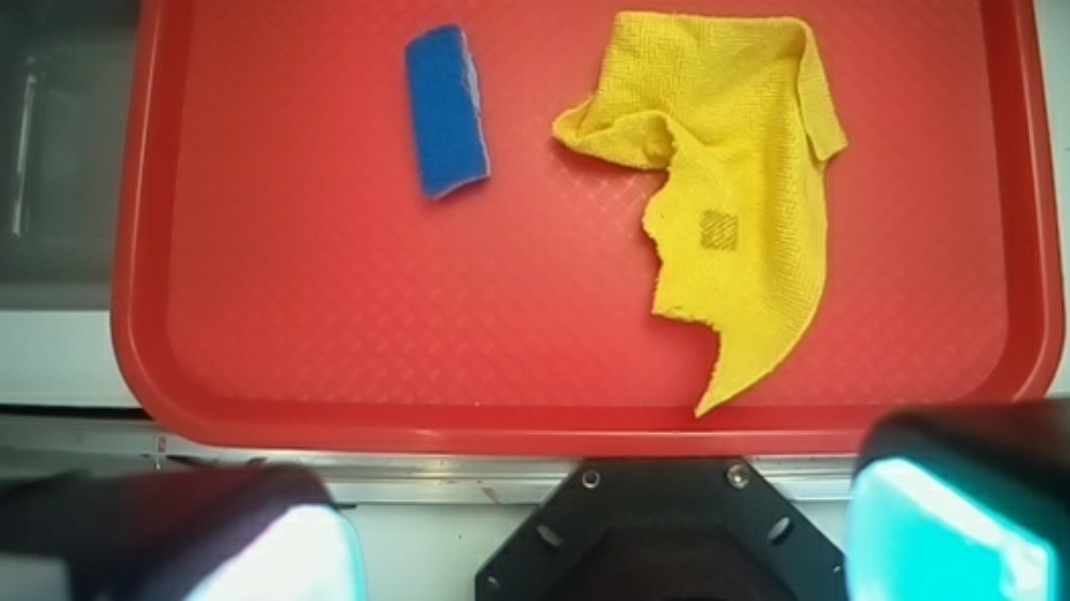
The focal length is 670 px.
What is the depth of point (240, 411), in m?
0.28
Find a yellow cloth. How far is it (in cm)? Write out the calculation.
Pixel: (733, 177)
Opposite edges: (646, 13), (807, 327)
Apparent size = sqrt((807 - 646)^2 + (327 - 13)^2) = 353 px
Real size: about 13.7 cm
Depth = focal length * real size / apparent size = 670 * 13.7 / 353 = 26.0 cm
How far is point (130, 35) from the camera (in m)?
0.30
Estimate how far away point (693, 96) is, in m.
0.27
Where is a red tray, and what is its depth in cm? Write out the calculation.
Pixel: (602, 382)
Opposite edges: (128, 124), (1044, 124)
Apparent size = 1044 - 128 = 916 px
Real size: about 40.4 cm
Depth = focal length * real size / apparent size = 670 * 40.4 / 916 = 29.6 cm
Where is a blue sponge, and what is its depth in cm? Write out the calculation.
Pixel: (447, 114)
Opposite edges: (433, 30), (456, 190)
Apparent size = sqrt((456 - 433)^2 + (190 - 30)^2) = 162 px
Real size: about 7.1 cm
Depth = focal length * real size / apparent size = 670 * 7.1 / 162 = 29.4 cm
